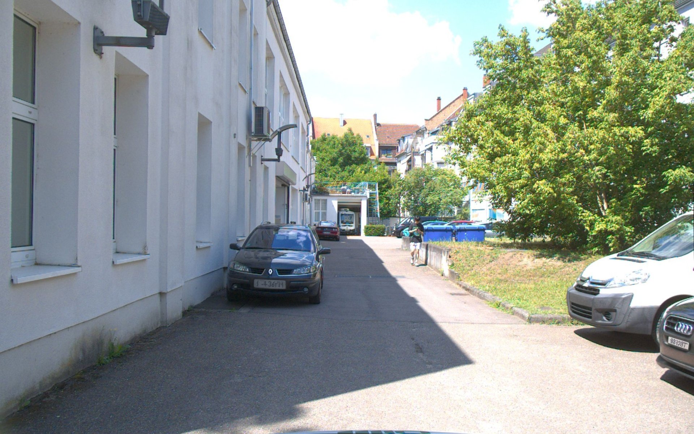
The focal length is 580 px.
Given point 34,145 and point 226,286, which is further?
point 226,286

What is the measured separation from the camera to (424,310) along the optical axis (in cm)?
1066

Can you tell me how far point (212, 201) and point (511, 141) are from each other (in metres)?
9.85

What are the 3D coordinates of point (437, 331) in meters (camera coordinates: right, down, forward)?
(1.26, 1.67, 8.66)

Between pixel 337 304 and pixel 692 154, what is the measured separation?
9.91 meters

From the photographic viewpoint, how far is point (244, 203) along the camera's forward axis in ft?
50.3

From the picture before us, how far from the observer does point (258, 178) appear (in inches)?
686

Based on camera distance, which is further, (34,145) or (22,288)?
(34,145)

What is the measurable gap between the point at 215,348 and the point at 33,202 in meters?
2.70

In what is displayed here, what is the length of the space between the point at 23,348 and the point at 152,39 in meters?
3.10

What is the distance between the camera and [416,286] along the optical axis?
1514 cm

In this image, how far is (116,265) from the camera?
645 centimetres

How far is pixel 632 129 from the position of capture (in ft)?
47.1

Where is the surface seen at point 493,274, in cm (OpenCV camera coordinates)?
(373, 154, 1548)

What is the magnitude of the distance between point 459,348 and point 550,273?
795 centimetres

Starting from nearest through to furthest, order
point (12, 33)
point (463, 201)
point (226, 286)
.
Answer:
point (12, 33)
point (226, 286)
point (463, 201)

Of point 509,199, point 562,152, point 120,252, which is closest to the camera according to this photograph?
point 120,252

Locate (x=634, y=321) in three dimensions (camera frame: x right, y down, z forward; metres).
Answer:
(3.53, 1.29, 7.32)

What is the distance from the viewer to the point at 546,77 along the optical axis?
18165 millimetres

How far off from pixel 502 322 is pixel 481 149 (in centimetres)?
1034

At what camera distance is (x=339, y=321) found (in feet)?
30.3

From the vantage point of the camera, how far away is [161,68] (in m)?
8.10

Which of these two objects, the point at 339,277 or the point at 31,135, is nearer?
the point at 31,135
